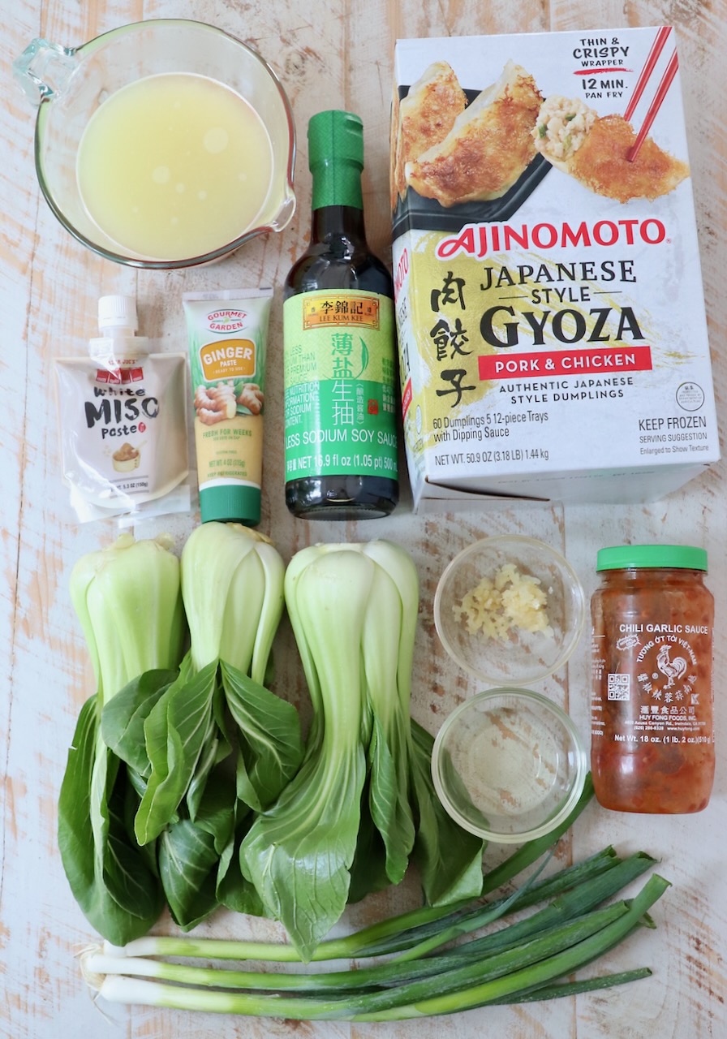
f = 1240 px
Q: check: width of the glass measuring cup < 110 mm? Yes or no?
A: no
Q: So how long's the green onion @ x=419, y=976? Answer in a sentence.
A: Judging from the image, the green onion @ x=419, y=976 is about 312 mm long.
Q: Distance of the green onion @ x=419, y=976 from the lens? Answer in a sentence.
A: In camera coordinates, the green onion @ x=419, y=976 has a depth of 701 mm.
Q: Set the gripper width for the soy sauce bottle: how wide is it? Answer in a sentence.
A: The width across the soy sauce bottle works out to 63 mm.
Q: Determine the physical width of the gyoza box. Answer in a sentence.
A: Side to side, the width of the gyoza box is about 165 mm.
